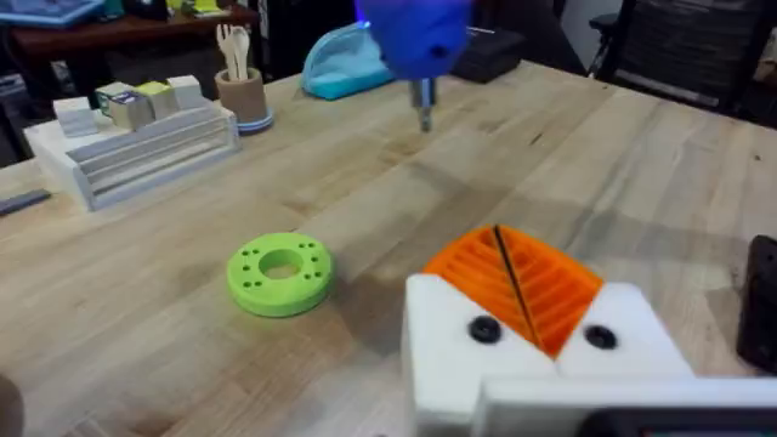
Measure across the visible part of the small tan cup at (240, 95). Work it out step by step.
True span ≈ 5.6 cm
Opposite edges: (221, 99), (264, 92)
Apparent span = sqrt((264 - 221)^2 + (99 - 92)^2) = 44 px
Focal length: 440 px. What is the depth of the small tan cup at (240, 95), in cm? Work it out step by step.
Distance from the camera = focal length * true span / apparent span = 440 * 5.6 / 44 = 56.0 cm
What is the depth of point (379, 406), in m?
0.304
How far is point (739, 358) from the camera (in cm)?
35.9
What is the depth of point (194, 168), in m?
0.515
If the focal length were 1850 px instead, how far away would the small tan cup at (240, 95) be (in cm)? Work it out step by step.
Distance from the camera = focal length * true span / apparent span = 1850 * 5.6 / 44 = 235.5 cm
